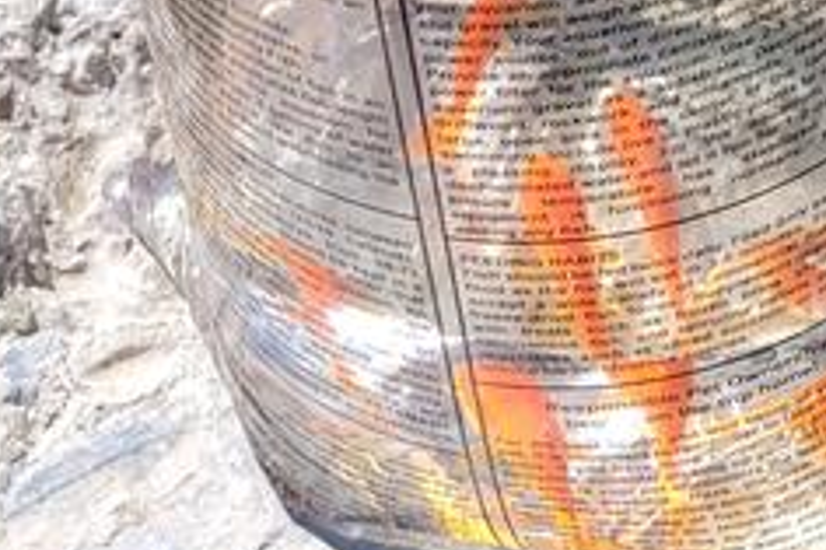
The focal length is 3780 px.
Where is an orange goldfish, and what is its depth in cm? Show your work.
Pixel: (670, 267)
Endpoints: (635, 89), (673, 502)
Apparent size = sqrt((673 - 635)**2 + (502 - 89)**2) = 415 px
Actual size ~ 5.7 cm
Distance from the camera = focal length * actual size / apparent size = 3780 * 5.7 / 415 = 51.9 cm
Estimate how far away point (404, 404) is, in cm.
55.3
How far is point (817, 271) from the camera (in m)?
0.541
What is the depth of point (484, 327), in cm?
53.6
